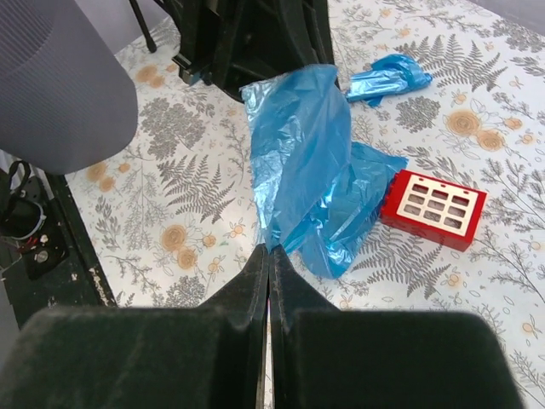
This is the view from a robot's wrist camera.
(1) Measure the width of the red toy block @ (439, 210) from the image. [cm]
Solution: around 7 cm
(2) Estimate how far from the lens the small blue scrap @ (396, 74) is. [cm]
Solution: around 47 cm
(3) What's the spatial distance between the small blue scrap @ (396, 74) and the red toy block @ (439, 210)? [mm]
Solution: around 216 mm
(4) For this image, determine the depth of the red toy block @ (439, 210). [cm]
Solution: around 37 cm
